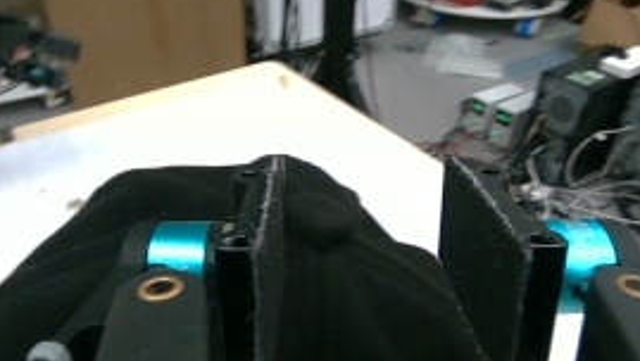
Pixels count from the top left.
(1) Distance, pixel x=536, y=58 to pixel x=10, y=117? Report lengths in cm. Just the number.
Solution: 238
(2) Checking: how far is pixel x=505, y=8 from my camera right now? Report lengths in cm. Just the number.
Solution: 274
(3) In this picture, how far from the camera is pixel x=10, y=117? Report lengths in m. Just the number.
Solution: 2.07
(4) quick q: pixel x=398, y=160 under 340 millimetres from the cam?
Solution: no
